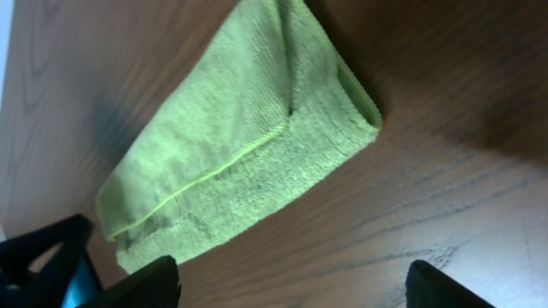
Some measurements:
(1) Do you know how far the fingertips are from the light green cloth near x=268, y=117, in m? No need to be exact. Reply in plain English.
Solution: Right now, the light green cloth is 0.10 m from the gripper tips.
